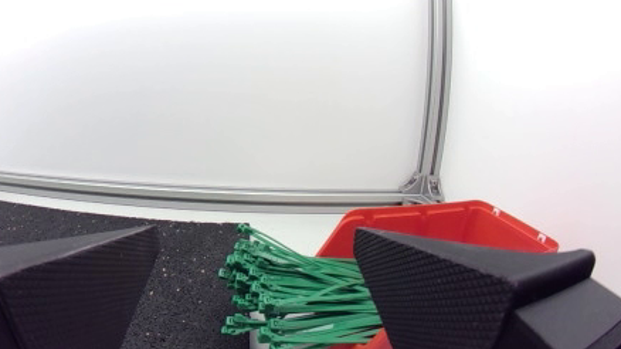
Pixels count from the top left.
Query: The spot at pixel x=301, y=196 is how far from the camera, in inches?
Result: about 24.4 in
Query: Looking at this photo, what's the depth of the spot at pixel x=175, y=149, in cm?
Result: about 59.2 cm
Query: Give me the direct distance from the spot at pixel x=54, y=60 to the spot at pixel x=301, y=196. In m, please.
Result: about 0.598 m
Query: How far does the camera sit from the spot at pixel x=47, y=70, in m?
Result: about 0.490 m
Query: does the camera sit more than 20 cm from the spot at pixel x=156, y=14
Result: yep
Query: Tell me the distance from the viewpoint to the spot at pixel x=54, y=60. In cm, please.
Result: about 48.7 cm
